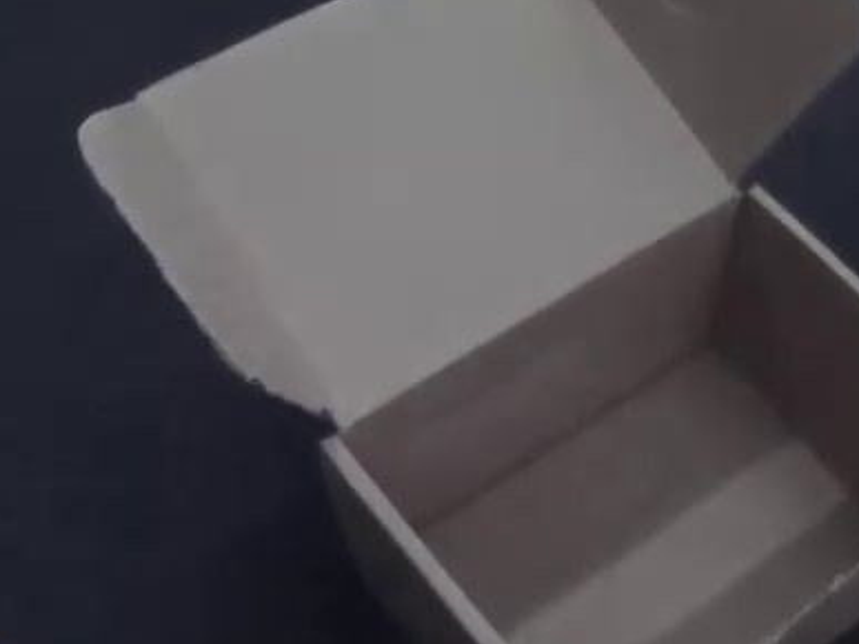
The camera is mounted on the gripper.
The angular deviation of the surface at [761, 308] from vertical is 1 deg.
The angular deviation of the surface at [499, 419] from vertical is 1 deg.
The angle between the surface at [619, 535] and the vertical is 90 deg.
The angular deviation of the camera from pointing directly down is 37 deg.
